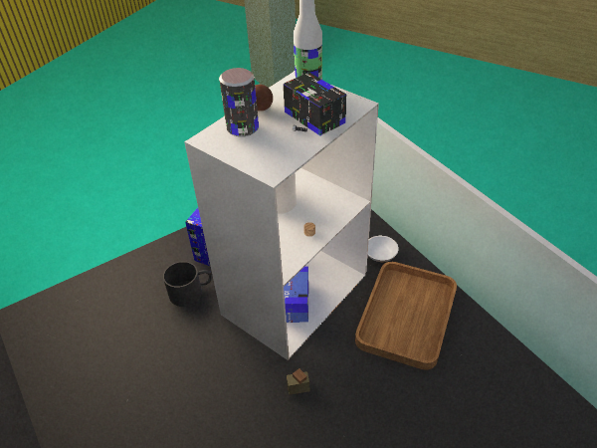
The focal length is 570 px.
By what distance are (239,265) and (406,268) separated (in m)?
0.534

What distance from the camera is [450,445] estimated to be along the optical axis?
1270 millimetres

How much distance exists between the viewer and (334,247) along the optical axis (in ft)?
5.391

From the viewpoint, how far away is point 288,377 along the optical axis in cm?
136.0

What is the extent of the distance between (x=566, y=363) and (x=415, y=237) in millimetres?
628

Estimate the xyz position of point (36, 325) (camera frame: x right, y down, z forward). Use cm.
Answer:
(-69.4, 26.8, 155.2)

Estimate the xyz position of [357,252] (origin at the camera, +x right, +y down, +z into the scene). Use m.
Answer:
(0.165, 0.079, 1.586)

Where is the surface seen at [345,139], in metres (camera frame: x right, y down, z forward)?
(0.113, -0.200, 1.358)

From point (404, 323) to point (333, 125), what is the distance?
0.611m

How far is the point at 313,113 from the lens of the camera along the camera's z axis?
1133 millimetres

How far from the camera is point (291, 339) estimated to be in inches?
58.27

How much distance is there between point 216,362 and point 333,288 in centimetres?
37.8

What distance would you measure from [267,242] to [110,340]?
599mm

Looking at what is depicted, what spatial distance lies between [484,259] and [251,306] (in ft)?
2.438

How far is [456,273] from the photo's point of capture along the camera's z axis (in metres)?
1.855

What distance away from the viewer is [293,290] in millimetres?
1496

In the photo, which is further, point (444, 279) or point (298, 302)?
point (444, 279)

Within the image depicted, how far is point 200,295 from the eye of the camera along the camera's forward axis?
159.6 cm

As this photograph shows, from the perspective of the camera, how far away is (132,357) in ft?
4.813
